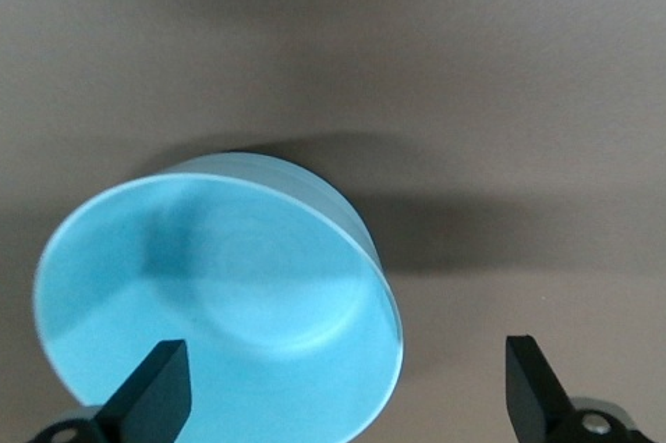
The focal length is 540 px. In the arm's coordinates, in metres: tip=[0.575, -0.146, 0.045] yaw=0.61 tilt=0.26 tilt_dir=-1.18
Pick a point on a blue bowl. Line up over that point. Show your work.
Blue bowl: at (233, 254)
Going straight down, the gripper lands at: (362, 256)
Error right in the picture ≈ -0.052 m
Error up in the picture ≈ -0.001 m
Picture right, in the arm's axes = (cos(yaw), sin(yaw)) = (cos(0.61), sin(0.61)) = (0.820, 0.573)
Picture up, in the arm's axes = (-sin(yaw), cos(yaw)) = (-0.573, 0.820)
Move = error right × picture right + error up × picture up = -0.052 × (0.820, 0.573) + (-0.001) × (-0.573, 0.820) = (-0.042, -0.031) m
Goal = tip + move = (0.575, -0.146) + (-0.042, -0.031) = (0.533, -0.177) m
Length of the move = √((-0.042)² + (-0.031)²) = 0.052 m
Lined up already (within 0.02 m)? 0.052 ≥ 0.02, so no
